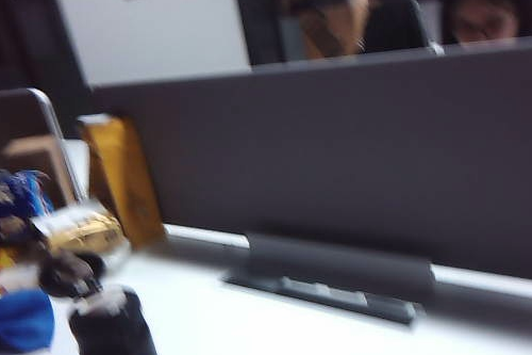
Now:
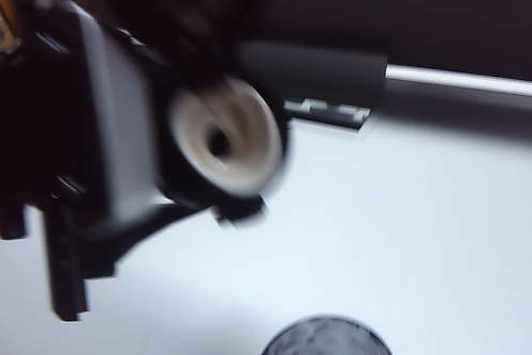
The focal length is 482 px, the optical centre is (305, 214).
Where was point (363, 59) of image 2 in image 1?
[412, 264]
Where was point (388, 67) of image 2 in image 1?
[434, 271]
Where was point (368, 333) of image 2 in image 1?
out of view
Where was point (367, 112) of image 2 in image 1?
[417, 309]
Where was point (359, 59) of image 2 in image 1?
[408, 263]
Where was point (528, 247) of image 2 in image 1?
out of view
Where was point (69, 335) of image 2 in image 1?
out of view
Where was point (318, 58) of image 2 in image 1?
[373, 260]
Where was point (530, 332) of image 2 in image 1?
out of view
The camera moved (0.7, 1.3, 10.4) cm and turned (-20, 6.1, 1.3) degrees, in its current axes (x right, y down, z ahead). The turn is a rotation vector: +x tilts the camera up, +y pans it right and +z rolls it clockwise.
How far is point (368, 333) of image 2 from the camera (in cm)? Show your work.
Match in image 1: out of view, so can't triangulate
Estimated depth ≈ 27.9 cm
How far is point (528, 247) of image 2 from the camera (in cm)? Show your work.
Match in image 1: out of view, so can't triangulate
Estimated depth ≈ 43.2 cm
